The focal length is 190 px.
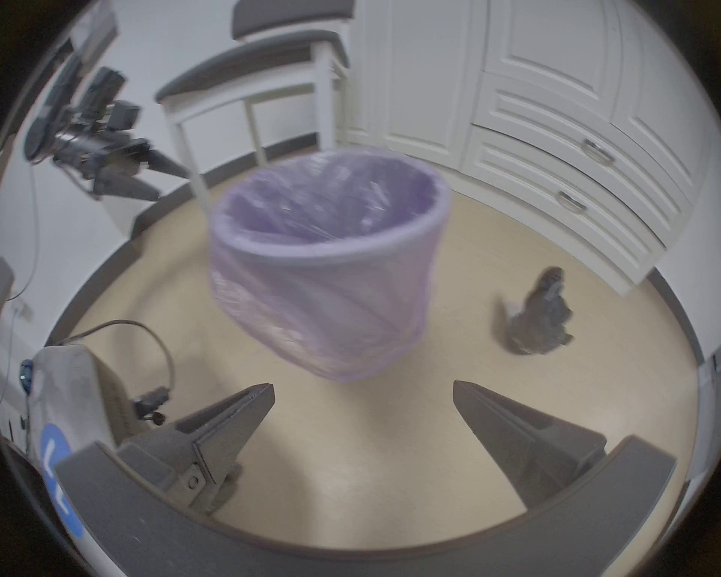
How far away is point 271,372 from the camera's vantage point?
0.955 feet

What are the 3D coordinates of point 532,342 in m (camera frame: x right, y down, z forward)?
(0.253, 0.079, 0.223)

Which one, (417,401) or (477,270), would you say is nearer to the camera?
(417,401)

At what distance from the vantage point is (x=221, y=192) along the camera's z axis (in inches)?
29.89

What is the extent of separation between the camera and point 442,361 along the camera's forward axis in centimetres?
30.3

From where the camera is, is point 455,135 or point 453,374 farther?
point 455,135

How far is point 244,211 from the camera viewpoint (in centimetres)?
18.7

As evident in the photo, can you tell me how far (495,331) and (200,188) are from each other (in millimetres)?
731

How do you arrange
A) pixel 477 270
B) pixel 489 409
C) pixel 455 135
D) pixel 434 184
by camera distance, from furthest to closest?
pixel 455 135 → pixel 477 270 → pixel 434 184 → pixel 489 409

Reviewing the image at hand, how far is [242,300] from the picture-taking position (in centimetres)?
16.5

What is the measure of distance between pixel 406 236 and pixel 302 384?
0.897 feet

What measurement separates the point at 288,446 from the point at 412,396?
200mm

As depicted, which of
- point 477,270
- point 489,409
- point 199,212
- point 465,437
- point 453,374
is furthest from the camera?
point 199,212

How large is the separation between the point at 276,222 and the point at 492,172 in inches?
27.75

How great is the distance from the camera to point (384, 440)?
0.232 metres

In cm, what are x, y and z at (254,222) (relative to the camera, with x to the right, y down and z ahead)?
(-12.5, -7.7, 20.6)

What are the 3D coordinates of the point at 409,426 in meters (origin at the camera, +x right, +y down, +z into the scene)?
(0.072, 0.200, 0.244)

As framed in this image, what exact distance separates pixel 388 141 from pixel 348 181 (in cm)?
68.9

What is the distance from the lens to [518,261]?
1.458 feet

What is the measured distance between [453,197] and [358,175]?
1.875 feet

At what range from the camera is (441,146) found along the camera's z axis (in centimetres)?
59.1

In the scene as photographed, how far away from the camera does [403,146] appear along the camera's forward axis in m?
0.688

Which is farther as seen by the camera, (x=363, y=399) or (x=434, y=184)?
(x=363, y=399)
